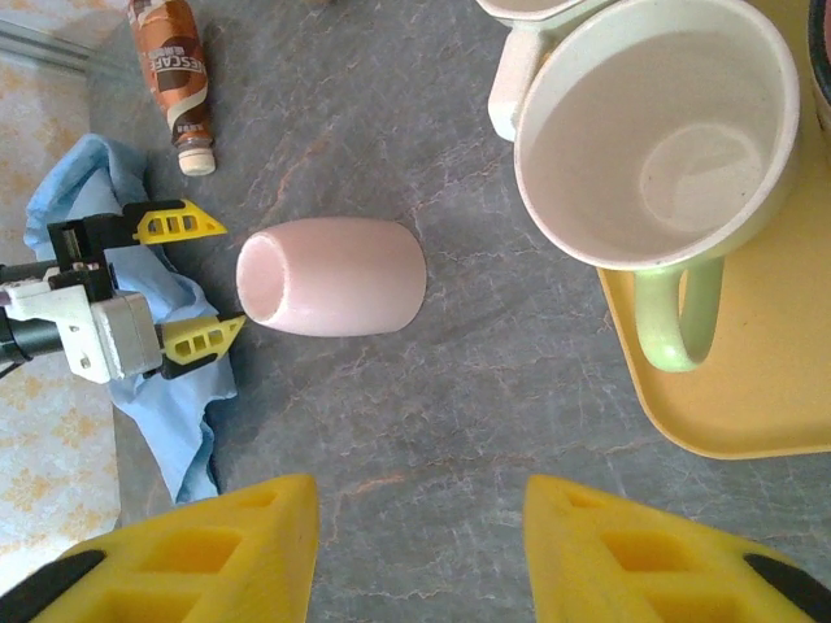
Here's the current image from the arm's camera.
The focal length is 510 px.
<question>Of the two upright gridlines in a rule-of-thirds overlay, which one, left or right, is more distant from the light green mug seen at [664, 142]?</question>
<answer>Left.</answer>
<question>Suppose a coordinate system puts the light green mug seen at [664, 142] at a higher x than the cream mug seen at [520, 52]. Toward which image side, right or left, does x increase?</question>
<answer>Right.</answer>
